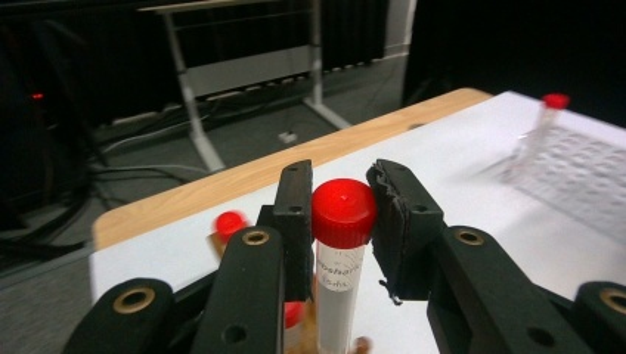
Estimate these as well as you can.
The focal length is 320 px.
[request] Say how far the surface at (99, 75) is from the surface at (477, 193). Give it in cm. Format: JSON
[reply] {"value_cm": 200.6}
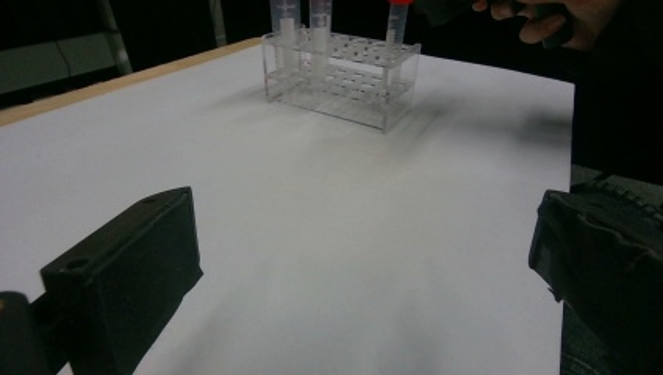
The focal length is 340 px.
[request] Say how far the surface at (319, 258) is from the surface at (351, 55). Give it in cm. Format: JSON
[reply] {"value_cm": 22.0}
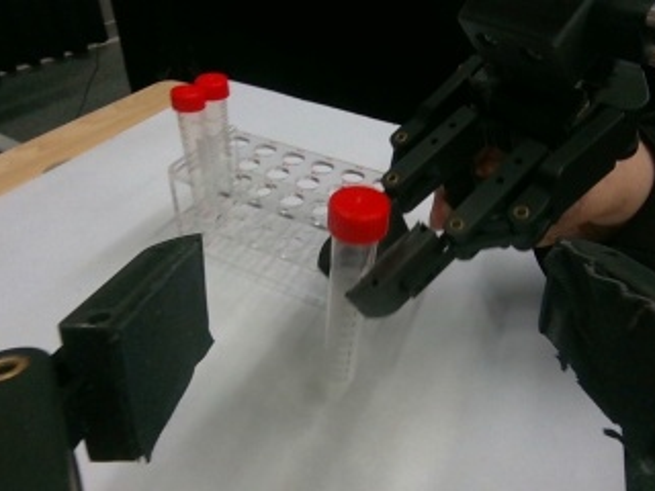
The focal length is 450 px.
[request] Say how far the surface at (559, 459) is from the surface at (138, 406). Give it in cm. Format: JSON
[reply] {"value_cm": 24.9}
